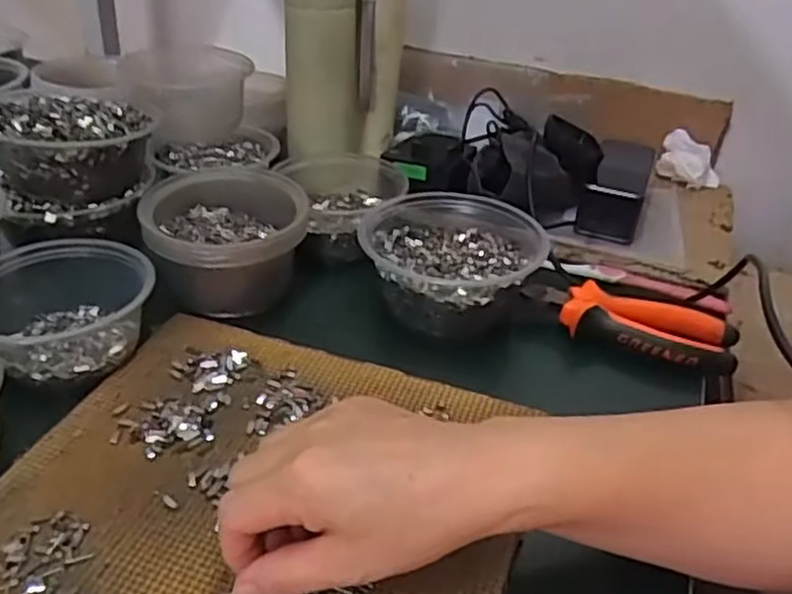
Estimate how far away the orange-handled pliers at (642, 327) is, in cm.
52.6
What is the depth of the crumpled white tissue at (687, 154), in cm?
75.6
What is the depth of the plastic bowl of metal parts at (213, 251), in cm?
52.8
